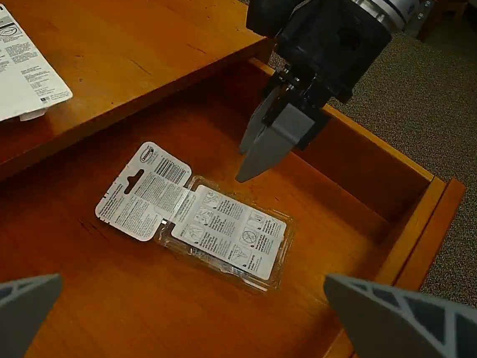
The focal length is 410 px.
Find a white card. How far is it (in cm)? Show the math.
Pixel: (147, 194)
Edges: (119, 175), (175, 213)
Size in pixels = √((175 - 119)² + (213 - 175)²) = 68 px
Physical size ≈ 6.4 cm
Depth = focal length × physical size / size in pixels = 410 × 6.4 / 68 = 38.6 cm
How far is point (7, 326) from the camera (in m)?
0.09
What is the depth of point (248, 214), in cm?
38.4
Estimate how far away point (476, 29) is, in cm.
247.5
